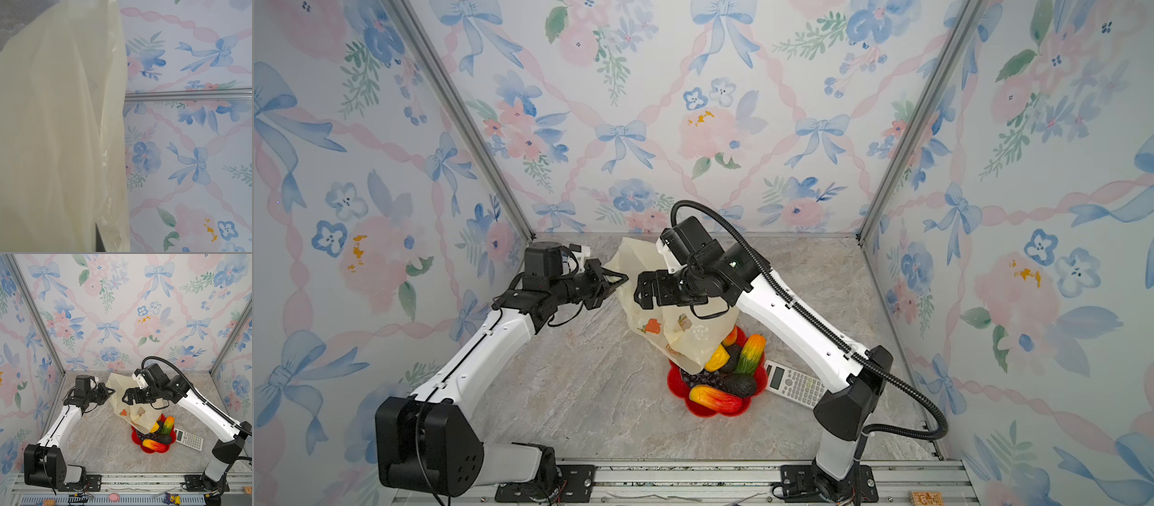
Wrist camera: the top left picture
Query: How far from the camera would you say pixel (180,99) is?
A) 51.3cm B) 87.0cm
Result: B
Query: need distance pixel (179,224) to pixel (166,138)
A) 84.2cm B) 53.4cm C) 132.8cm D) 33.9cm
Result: D
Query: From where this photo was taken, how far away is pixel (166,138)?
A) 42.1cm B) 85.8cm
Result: B
